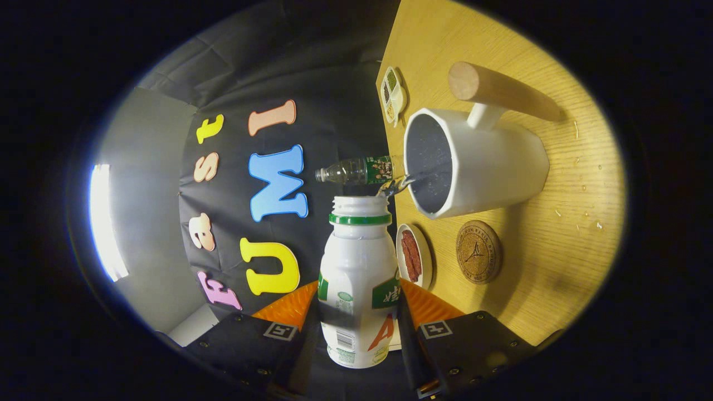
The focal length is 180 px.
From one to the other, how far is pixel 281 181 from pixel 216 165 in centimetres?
40.0

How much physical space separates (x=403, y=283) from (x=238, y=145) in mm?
900

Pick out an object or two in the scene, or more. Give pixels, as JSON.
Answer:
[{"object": "coaster", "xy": [478, 252]}, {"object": "bright light strip", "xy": [103, 220]}, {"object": "small white divided tray", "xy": [392, 94]}, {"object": "cup", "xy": [490, 167]}, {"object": "clear plastic bottle", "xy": [356, 170]}]

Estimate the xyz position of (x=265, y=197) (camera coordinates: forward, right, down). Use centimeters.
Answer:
(68.0, -40.5, -4.7)

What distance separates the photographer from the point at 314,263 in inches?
26.86

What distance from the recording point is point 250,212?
0.678m

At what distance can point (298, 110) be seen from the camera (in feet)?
2.153

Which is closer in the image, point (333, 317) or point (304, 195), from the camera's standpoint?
point (333, 317)

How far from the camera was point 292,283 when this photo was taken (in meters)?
0.670

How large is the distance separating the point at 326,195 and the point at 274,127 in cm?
42.7

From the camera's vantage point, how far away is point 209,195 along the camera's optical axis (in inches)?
26.17

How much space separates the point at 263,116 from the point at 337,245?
2.820 feet

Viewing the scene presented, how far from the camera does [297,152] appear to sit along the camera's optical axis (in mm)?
674

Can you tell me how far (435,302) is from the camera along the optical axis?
93 millimetres

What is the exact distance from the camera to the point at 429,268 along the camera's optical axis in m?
0.296

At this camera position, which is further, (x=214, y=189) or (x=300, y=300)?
(x=214, y=189)

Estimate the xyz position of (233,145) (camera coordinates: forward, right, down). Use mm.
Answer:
(655, -611, -337)

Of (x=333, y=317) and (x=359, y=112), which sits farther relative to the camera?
(x=359, y=112)
